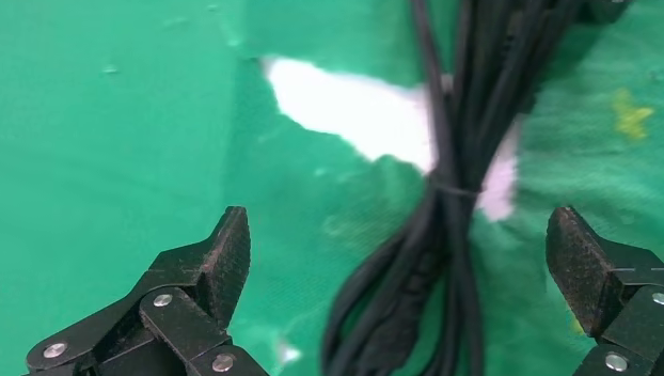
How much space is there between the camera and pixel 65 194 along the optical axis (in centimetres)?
23.3

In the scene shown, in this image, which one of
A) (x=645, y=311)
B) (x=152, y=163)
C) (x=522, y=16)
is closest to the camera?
(x=645, y=311)

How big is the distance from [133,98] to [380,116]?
113mm

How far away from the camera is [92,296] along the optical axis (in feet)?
0.775

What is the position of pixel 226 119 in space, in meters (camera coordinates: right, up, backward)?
(-0.043, 0.029, -0.199)

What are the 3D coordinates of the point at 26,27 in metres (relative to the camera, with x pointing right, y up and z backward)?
(-0.142, 0.075, -0.230)

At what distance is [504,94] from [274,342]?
0.456 ft

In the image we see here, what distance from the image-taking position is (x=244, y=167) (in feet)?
0.653

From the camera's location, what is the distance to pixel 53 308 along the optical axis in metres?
0.246

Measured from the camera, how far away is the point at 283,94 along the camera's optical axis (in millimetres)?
189

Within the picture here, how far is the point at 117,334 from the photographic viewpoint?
0.105m

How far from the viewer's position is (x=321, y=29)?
0.181m

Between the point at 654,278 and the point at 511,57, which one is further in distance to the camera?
the point at 511,57

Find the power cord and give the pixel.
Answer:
(449, 179)

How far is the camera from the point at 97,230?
0.753 ft

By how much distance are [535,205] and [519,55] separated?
0.054m

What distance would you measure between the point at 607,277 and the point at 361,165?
9.6cm

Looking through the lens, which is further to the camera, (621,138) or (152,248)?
(152,248)
